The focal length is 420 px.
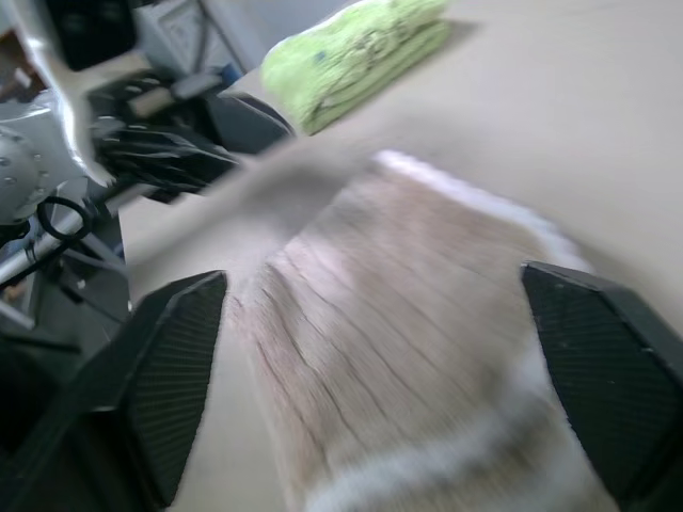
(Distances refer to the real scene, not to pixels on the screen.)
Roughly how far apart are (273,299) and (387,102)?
0.681 feet

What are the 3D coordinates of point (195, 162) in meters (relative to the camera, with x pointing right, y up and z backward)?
(-0.068, 0.045, -0.203)

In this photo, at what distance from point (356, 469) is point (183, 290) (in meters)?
0.109

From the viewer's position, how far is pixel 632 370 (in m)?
0.064

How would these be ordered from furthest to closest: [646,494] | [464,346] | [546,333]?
[464,346] → [546,333] → [646,494]

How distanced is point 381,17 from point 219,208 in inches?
8.40

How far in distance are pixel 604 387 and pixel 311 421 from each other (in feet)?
0.418

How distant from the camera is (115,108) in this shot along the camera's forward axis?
199 mm

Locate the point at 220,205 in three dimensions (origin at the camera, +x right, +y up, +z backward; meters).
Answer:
(-0.101, 0.043, -0.365)

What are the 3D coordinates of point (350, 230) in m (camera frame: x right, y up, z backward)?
(0.008, 0.014, -0.244)

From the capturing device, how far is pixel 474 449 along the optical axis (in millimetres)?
136

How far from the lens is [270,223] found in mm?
302

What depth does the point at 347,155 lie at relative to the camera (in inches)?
12.59

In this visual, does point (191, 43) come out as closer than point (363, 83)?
Yes

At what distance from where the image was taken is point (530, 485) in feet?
0.401

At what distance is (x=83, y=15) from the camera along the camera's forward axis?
0.178 meters

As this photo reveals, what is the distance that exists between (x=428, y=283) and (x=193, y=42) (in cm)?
17.2

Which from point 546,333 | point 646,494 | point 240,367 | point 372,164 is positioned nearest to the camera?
point 646,494

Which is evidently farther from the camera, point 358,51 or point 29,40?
point 358,51

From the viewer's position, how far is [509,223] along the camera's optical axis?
19.6 centimetres

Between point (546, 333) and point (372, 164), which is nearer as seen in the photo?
point (546, 333)

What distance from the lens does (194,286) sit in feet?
0.267

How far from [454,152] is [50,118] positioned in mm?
237
